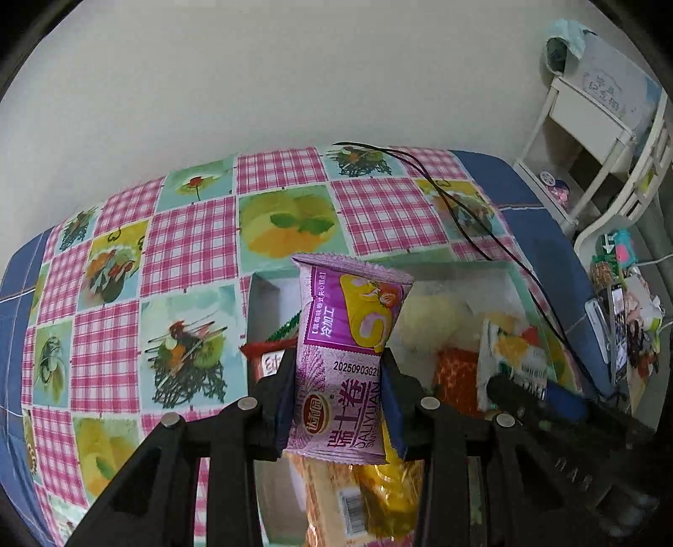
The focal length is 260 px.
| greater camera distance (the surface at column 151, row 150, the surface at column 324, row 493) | the surface at column 151, row 150 |
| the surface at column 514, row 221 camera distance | 13.3 in |
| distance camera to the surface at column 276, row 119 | 12.5 in |
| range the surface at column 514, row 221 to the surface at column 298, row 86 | 15.4 in |
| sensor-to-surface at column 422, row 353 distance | 8.9 in |
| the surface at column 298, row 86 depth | 11.1 in |
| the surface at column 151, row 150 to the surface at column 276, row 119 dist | 8.0 in |
